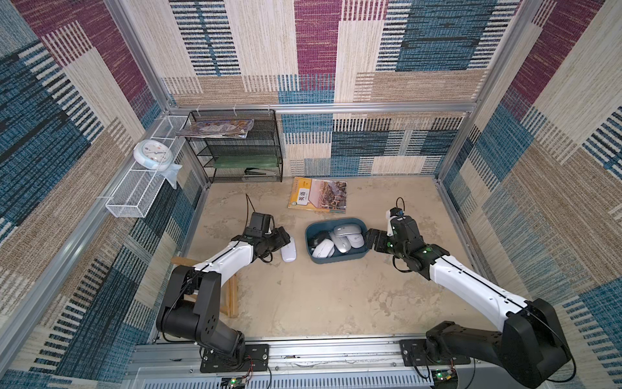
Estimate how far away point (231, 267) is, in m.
0.56
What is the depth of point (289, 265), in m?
0.95
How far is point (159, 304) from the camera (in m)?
0.90
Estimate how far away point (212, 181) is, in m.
1.11
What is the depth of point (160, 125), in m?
0.87
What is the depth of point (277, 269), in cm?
94.0
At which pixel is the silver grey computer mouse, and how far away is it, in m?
(343, 230), 0.987 m
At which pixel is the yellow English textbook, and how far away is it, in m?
(324, 195), 1.145 m
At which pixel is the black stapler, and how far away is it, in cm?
(249, 171), 111.2 cm
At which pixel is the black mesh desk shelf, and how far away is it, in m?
(226, 144), 1.094 m
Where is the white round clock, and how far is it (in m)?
(150, 154), 0.761 m
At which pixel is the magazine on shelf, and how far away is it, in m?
(238, 128), 0.887 m
